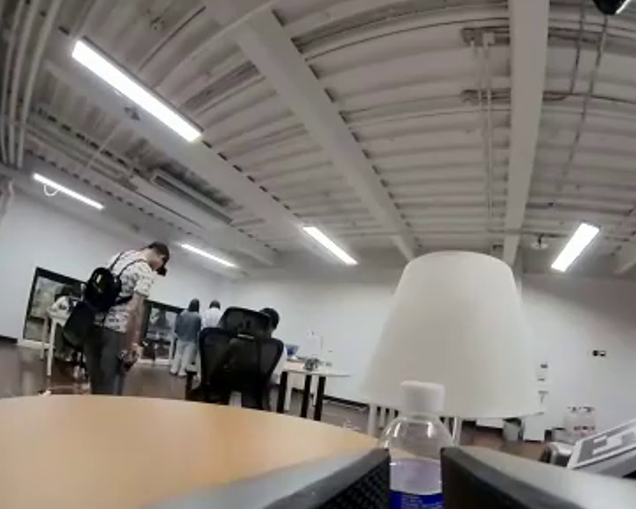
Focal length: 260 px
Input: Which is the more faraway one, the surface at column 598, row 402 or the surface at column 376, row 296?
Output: surface at column 376, row 296
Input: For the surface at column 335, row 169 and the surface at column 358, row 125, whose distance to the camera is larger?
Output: surface at column 335, row 169
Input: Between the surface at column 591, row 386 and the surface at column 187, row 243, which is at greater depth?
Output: surface at column 187, row 243
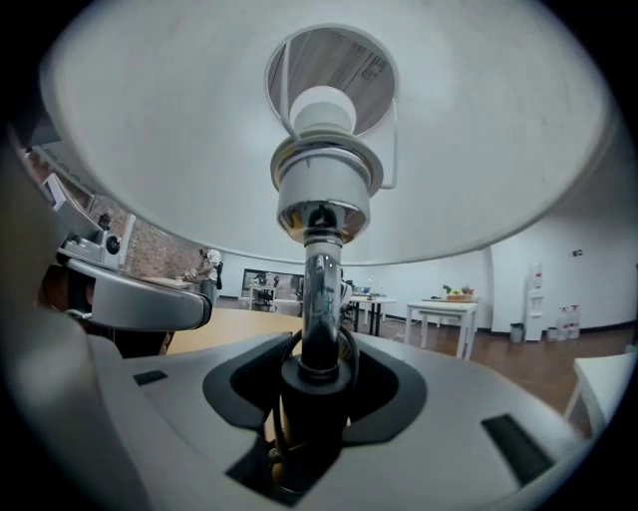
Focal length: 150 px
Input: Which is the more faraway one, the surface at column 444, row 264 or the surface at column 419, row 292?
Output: surface at column 419, row 292
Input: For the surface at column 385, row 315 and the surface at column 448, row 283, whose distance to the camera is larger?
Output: surface at column 385, row 315
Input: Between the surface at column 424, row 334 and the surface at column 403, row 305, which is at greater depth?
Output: surface at column 403, row 305
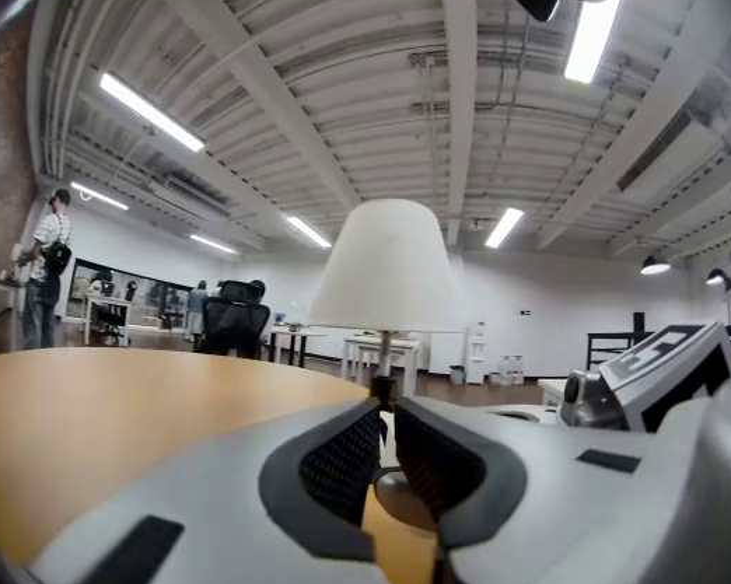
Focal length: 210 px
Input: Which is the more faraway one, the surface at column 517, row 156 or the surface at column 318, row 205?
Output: surface at column 318, row 205
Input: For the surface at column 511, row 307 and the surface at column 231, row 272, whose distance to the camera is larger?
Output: surface at column 231, row 272
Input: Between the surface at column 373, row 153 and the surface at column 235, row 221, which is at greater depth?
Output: surface at column 235, row 221
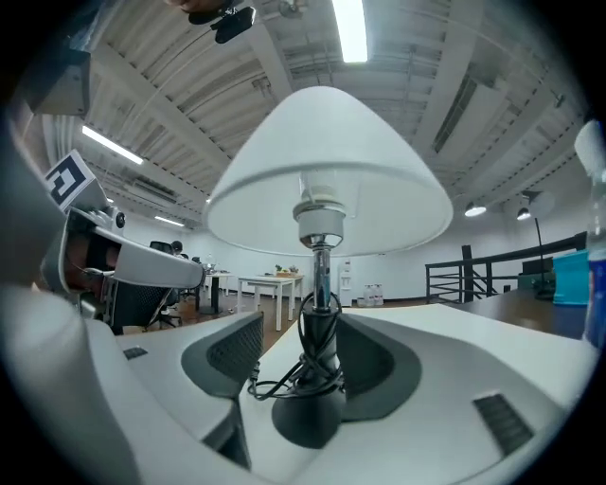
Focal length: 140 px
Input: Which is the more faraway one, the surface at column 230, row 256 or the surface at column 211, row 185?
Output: surface at column 230, row 256
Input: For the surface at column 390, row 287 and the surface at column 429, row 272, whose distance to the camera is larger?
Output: surface at column 390, row 287
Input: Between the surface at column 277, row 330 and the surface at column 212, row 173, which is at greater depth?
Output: surface at column 212, row 173
